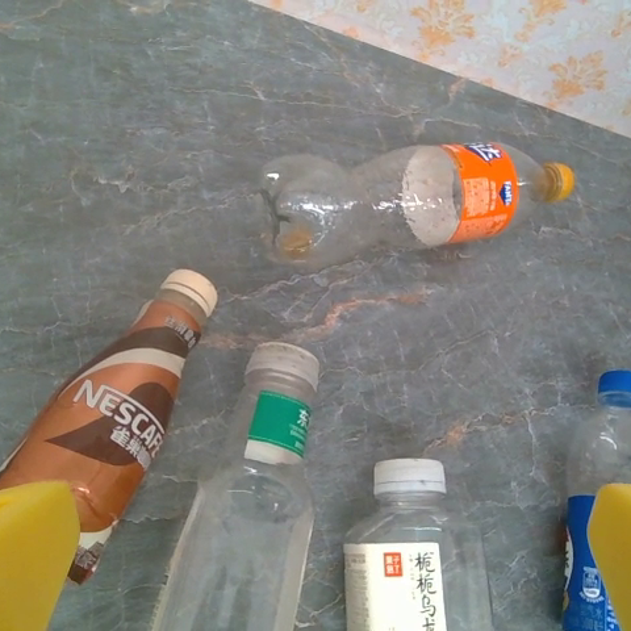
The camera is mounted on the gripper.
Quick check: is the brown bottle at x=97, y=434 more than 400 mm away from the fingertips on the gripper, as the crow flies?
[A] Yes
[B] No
B
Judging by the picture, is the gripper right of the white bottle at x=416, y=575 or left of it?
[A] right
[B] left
B
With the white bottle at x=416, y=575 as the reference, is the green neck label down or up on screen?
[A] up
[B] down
A
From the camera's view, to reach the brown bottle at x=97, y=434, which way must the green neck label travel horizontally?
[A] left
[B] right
A
